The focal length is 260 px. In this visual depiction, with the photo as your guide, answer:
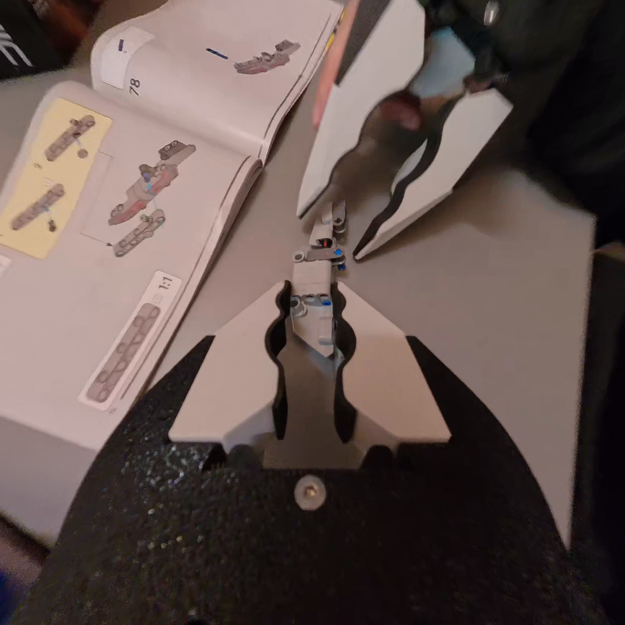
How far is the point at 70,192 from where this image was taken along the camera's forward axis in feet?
0.513

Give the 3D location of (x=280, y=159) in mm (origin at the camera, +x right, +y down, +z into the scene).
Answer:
(-24, -113, 193)

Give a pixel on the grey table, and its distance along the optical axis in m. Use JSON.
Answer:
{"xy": [473, 304], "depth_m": 0.188}

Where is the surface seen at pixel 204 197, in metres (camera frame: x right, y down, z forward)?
(-0.066, -0.070, 0.161)

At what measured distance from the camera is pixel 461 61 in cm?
13.2

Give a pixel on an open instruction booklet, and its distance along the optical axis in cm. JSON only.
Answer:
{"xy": [152, 202], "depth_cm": 15.9}

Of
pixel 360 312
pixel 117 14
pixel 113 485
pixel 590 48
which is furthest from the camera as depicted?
pixel 117 14

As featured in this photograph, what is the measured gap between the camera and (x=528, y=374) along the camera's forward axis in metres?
0.181

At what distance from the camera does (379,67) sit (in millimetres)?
119

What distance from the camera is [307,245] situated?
179mm

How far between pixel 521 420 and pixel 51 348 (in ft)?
0.930

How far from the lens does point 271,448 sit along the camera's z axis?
0.481ft

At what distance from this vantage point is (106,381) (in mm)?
140

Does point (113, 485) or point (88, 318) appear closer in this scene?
point (113, 485)

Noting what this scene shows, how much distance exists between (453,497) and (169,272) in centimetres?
16.7

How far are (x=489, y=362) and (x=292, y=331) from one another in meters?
0.135

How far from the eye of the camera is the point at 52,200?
0.156 meters

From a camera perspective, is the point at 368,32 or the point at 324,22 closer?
the point at 368,32

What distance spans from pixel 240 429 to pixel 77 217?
0.571 ft

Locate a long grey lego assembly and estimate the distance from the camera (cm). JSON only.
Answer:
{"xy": [312, 274], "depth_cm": 14.8}
